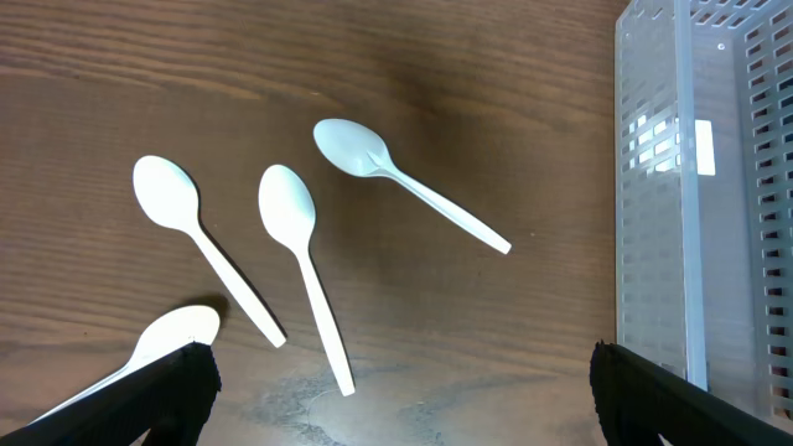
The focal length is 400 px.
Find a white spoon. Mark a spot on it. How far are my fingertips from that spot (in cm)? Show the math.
Where the fingertips would meet: at (395, 366), depth ≈ 9.5 cm
White spoon: at (288, 209), depth ≈ 28.5 cm
Ahead = object depth - fingertip depth = 28.5 - 9.5 = 19.0 cm
Right of the fingertips ≈ -7.8 cm
Down from the fingertips ≈ -4.4 cm
Distance = √(ahead² + right² + down²) = √(19.0² + (-7.8)² + (-4.4)²) = 21.0 cm
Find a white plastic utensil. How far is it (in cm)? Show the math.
Pixel: (166, 192)
Edges: (142, 157), (246, 314)
Size in the image = √((246 - 142)² + (314 - 157)²) = 188 px
True size ≈ 13.7 cm
Distance from the camera = focal length · true size / size in the image = 400 · 13.7 / 188 = 29.1 cm
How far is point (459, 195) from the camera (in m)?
0.298
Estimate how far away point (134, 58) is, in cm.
30.1
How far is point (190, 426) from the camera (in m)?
0.085
